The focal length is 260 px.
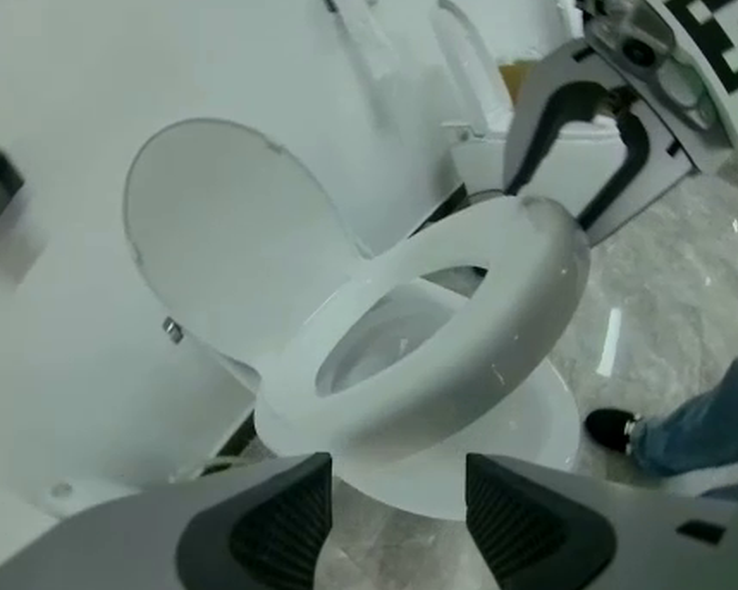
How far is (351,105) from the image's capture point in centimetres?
82.5

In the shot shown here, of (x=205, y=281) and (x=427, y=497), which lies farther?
(x=205, y=281)

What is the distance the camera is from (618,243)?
0.819 metres

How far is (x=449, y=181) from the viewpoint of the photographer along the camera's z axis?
1328mm

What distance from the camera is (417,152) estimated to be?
3.615 feet

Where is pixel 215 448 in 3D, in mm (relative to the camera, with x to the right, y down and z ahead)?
(-561, 522, 763)

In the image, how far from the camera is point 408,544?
1.486ft

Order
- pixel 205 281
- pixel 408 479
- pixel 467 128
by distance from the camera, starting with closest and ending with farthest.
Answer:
pixel 408 479
pixel 205 281
pixel 467 128

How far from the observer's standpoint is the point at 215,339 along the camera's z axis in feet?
1.341

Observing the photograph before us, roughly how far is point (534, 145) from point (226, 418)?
3.339ft

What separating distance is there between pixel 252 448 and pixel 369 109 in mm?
1322

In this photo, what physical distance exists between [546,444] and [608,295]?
0.804 m

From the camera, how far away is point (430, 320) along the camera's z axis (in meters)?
0.458

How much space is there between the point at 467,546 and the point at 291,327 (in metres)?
0.638

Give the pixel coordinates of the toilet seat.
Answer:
(520, 303)

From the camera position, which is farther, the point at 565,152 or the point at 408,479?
the point at 565,152

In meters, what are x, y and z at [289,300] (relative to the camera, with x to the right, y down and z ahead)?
(-0.150, 0.008, 0.486)

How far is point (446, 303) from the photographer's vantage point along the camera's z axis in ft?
1.438
